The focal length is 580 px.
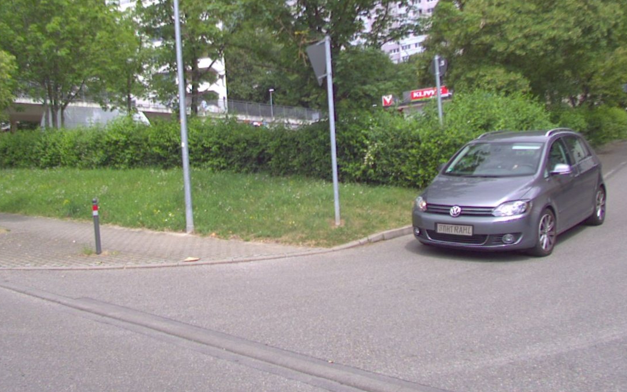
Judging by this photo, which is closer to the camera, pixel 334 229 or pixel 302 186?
pixel 334 229

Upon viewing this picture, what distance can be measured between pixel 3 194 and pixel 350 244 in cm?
1392

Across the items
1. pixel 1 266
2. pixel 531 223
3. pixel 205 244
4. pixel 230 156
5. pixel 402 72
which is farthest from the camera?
pixel 230 156

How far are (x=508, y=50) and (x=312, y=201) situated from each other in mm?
8223

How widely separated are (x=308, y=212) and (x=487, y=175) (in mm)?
3371

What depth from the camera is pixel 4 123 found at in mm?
14283

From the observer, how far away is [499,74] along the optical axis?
16381 mm

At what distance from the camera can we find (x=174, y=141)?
16.5 metres

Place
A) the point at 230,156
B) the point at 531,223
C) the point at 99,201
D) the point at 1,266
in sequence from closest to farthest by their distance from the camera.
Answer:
the point at 531,223 → the point at 1,266 → the point at 99,201 → the point at 230,156

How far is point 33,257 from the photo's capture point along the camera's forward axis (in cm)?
921

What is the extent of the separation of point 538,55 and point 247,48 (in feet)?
34.2

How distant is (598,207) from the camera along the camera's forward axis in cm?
959

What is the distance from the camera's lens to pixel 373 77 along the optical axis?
43.5ft

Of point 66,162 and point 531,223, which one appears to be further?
point 66,162

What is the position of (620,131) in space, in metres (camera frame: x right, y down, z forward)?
(14.82, -3.13, 30.07)

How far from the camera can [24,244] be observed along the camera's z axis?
1047 cm

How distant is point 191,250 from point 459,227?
13.5ft

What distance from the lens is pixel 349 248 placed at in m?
8.92

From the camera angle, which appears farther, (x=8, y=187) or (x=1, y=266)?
(x=8, y=187)

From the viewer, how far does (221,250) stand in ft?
30.0

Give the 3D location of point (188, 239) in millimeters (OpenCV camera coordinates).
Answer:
(-2277, 770, 10364)

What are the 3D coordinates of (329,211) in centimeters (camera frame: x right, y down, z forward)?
(26, 27, 1057)

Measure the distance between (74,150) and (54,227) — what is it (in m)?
7.95
